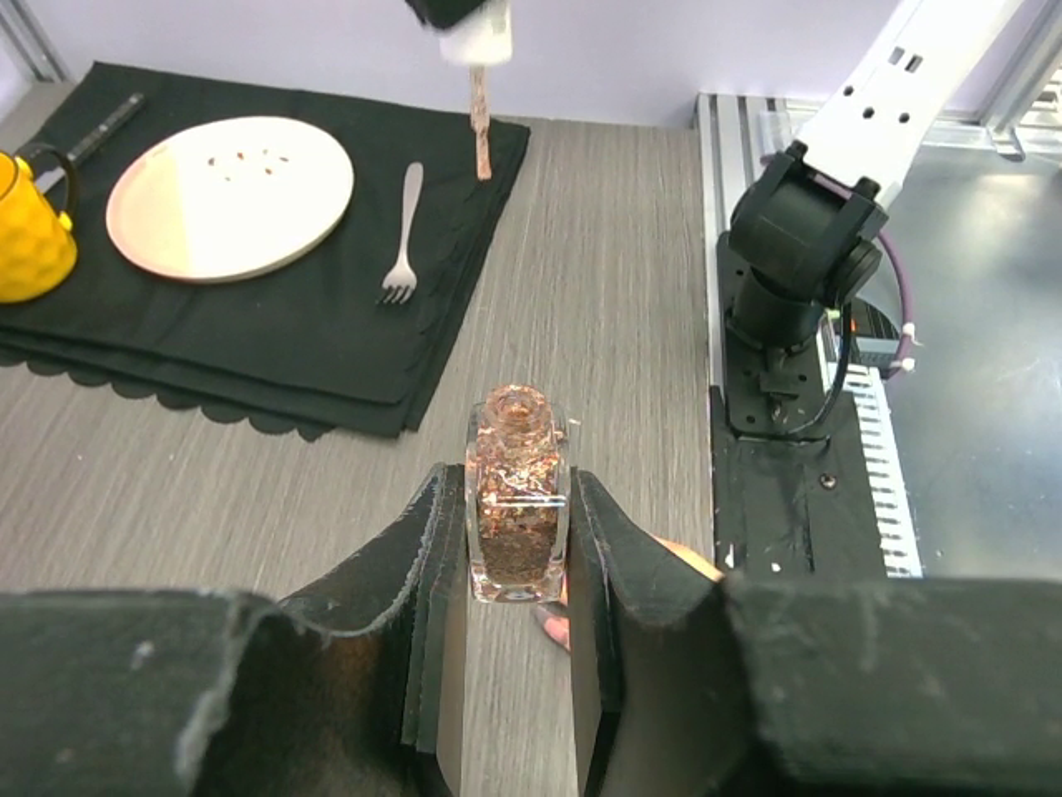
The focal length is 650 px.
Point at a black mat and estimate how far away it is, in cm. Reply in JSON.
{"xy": [334, 341], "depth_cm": 49.0}
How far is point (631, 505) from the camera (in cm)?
42.9
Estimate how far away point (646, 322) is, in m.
0.51
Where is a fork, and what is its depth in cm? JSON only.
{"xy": [402, 241], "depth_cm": 54.6}
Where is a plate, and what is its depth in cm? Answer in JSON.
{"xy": [229, 198], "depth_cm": 57.2}
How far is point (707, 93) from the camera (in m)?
0.68
